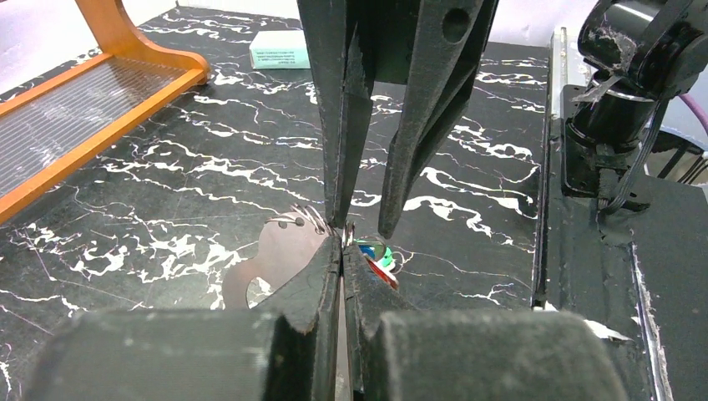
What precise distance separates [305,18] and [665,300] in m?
0.302

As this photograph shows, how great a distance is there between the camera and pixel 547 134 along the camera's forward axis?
0.392 m

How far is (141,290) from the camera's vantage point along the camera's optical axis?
0.275 metres

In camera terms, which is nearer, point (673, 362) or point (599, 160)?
point (673, 362)

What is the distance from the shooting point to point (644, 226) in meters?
0.298

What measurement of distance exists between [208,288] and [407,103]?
0.221 meters

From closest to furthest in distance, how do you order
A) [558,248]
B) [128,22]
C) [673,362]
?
[673,362] < [558,248] < [128,22]

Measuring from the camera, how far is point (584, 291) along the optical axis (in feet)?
0.864

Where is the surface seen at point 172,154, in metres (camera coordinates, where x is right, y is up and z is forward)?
(-0.190, 0.053, 0.390)

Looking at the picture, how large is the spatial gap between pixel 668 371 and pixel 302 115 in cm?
39.0

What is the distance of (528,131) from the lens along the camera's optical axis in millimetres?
395

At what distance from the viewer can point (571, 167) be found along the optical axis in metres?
0.345

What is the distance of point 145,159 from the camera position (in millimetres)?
387

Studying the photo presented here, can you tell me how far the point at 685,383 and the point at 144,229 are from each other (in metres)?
0.406

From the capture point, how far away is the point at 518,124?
406 mm

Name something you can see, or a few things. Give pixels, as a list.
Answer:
- keyring (348,232)

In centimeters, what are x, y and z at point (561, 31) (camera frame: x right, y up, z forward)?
(33.8, 27.3, 56.3)

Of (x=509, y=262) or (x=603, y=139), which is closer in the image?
(x=509, y=262)
